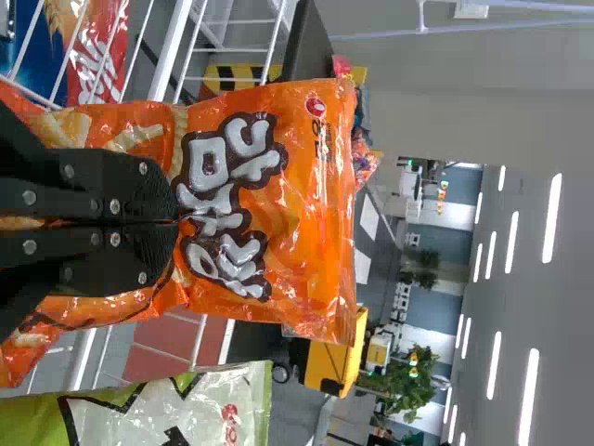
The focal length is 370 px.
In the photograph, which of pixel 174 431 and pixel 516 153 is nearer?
pixel 174 431

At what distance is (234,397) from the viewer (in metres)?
0.225

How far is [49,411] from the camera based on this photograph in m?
0.186

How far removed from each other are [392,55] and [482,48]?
0.330 meters

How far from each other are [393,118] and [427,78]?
1.018ft

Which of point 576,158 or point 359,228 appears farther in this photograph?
point 359,228

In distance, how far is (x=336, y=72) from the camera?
48.13 inches

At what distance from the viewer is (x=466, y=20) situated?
1405 millimetres

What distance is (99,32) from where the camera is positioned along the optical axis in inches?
10.43

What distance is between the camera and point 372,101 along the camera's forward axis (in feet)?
5.288

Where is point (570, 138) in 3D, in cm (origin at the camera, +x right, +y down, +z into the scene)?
(114.9, -35.1, 154.7)

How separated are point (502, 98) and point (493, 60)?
14.5 centimetres

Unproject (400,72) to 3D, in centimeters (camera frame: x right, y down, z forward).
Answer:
(39.7, -59.3, 145.7)

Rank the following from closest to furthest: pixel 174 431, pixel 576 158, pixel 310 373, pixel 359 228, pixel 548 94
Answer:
pixel 174 431 → pixel 548 94 → pixel 576 158 → pixel 310 373 → pixel 359 228

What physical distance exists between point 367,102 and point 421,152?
64.4cm

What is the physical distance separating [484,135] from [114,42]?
1.728m

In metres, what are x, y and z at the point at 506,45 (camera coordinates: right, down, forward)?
(0.741, -0.636, 1.309)

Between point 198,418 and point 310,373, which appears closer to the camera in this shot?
point 198,418

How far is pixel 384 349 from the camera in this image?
7.317 meters

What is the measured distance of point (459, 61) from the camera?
1.369 m

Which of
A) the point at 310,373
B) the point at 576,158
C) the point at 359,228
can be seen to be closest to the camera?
the point at 576,158

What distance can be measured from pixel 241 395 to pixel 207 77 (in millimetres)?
1827

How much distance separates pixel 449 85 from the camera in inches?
54.58
